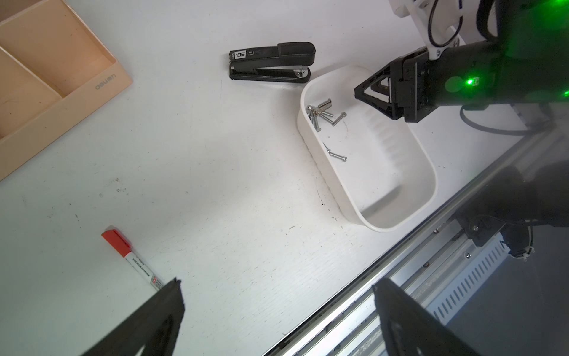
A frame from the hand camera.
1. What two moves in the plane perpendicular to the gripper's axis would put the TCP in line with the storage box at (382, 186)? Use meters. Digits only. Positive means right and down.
[0.188, 0.094]
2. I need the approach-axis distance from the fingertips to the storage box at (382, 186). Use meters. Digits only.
0.259
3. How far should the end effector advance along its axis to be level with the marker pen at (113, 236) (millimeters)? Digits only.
144
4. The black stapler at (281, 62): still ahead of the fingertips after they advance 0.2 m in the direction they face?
yes
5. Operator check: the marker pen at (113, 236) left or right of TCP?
left
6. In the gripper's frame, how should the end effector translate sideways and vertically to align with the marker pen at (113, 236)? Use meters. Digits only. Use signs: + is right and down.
[-0.228, 0.103]
